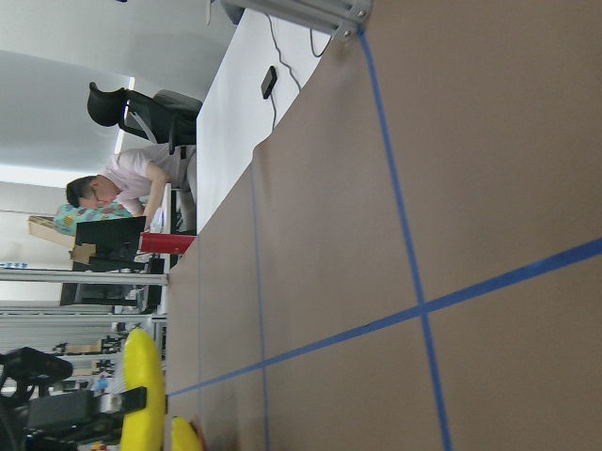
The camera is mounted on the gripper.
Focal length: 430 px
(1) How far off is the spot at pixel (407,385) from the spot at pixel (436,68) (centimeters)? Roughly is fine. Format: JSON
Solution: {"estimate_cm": 32}
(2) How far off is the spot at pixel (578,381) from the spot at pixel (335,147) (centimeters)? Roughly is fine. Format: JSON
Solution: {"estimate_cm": 40}
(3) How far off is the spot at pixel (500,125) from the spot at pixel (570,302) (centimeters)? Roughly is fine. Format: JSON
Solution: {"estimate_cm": 15}
